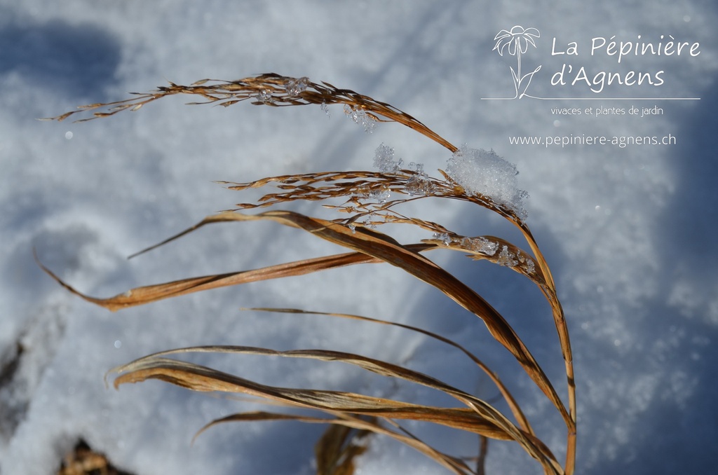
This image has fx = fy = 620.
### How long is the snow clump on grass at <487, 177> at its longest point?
0.030 m

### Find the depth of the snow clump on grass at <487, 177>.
0.199 m

